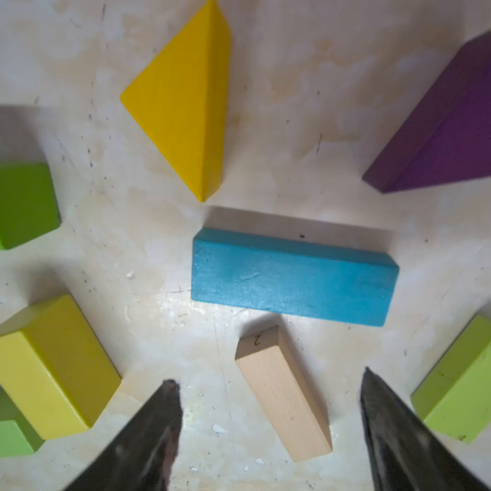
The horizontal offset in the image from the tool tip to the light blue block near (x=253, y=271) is 0.3 inches to the left.
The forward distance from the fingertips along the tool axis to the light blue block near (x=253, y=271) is 1.6 inches.
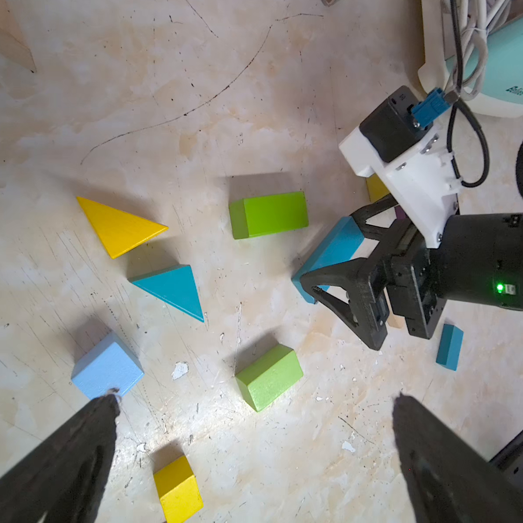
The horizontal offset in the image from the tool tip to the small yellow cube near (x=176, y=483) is 2.0 inches to the left.
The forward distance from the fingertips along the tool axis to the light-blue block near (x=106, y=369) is 2.6 inches.
